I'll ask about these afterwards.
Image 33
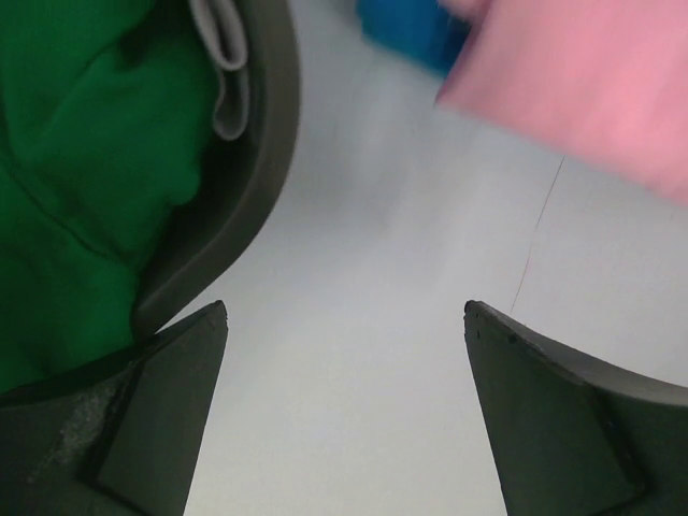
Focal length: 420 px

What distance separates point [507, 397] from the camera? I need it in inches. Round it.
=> 4
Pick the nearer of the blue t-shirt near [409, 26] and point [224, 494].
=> blue t-shirt near [409, 26]
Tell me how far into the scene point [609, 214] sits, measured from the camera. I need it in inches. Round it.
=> 8
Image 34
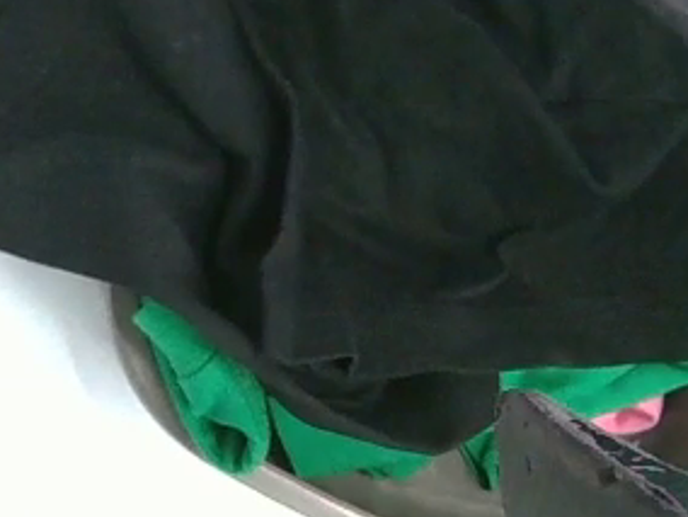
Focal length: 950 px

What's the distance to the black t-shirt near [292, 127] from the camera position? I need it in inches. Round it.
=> 10
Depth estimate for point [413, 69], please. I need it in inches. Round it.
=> 11
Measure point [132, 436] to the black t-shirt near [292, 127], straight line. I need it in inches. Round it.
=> 5
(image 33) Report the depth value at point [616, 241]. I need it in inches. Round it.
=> 8
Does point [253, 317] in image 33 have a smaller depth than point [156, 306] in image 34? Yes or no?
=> Yes.
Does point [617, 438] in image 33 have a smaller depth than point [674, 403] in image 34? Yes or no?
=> Yes.
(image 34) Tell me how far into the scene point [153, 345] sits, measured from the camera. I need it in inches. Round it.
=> 10
